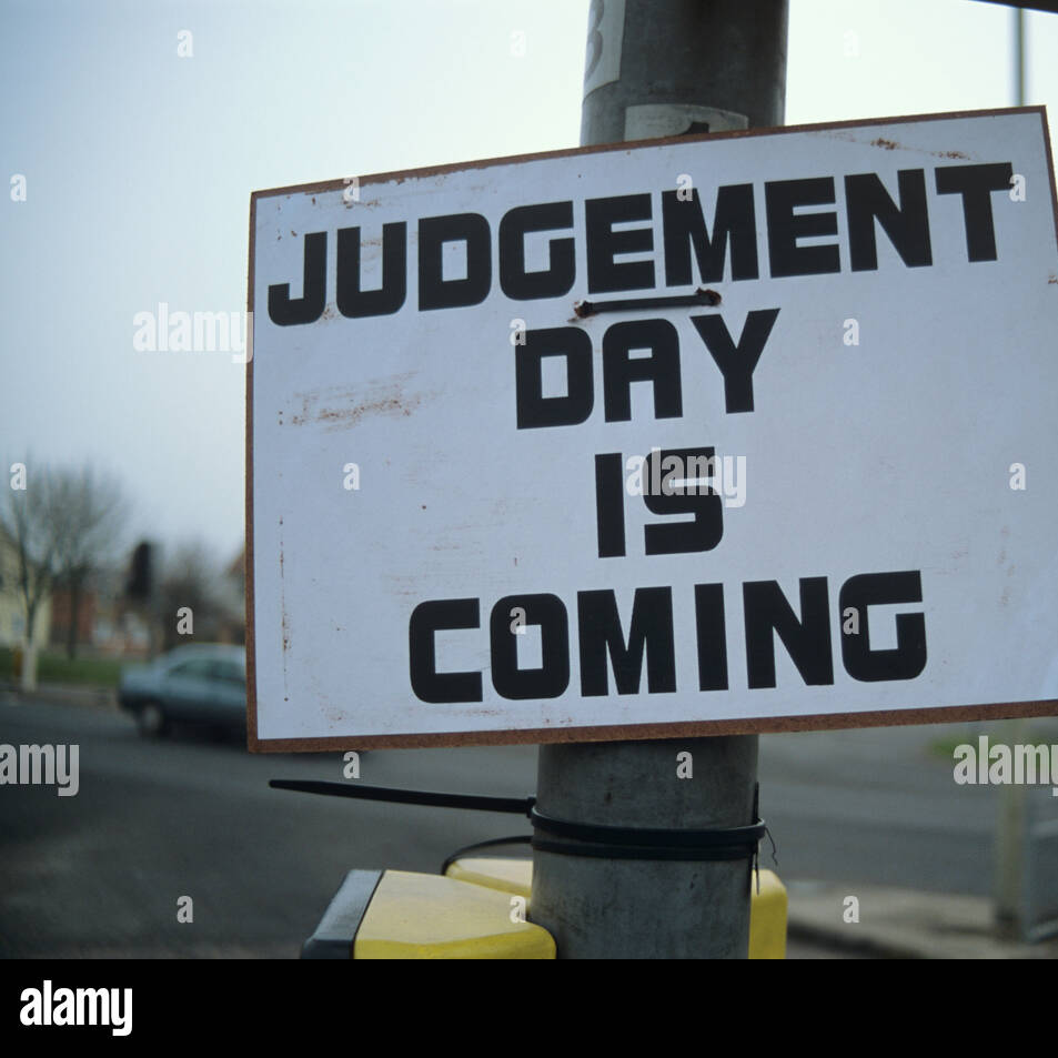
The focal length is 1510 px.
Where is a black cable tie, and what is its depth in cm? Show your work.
Pixel: (646, 839)
Endpoints: (533, 839), (758, 842)
Span in the image = sqrt((758 - 533)^2 + (842 - 839)^2) = 225 px
True span: about 11.3 cm
Distance = focal length * true span / span in the image = 1510 * 11.3 / 225 = 75.8 cm
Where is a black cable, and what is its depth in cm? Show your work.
Pixel: (410, 797)
Endpoints: (271, 783), (533, 806)
Span in the image = sqrt((533 - 271)^2 + (806 - 783)^2) = 263 px
True span: about 14.2 cm
Distance = focal length * true span / span in the image = 1510 * 14.2 / 263 = 81.5 cm
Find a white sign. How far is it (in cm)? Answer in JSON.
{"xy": [669, 443], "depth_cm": 78.1}
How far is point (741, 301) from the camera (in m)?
0.788
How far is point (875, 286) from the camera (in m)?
0.788
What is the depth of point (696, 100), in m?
0.793
